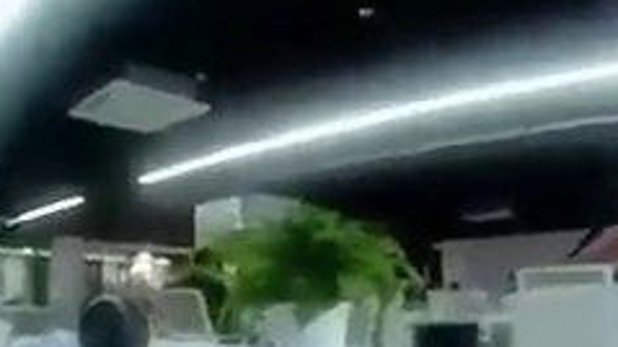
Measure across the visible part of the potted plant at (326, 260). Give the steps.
Physical span: about 26.6 cm
Edge pixels: (259, 321), (365, 226)
Apparent span = sqrt((365 - 259)^2 + (321 - 226)^2) = 142 px
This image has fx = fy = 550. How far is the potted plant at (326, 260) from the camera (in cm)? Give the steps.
Distance from the camera = focal length * physical span / apparent span = 550 * 26.6 / 142 = 103.0 cm
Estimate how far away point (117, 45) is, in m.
3.36
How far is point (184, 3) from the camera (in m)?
2.97
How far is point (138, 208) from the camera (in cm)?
536.1
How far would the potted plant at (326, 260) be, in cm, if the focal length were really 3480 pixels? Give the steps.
Distance from the camera = focal length * physical span / apparent span = 3480 * 26.6 / 142 = 651.9 cm
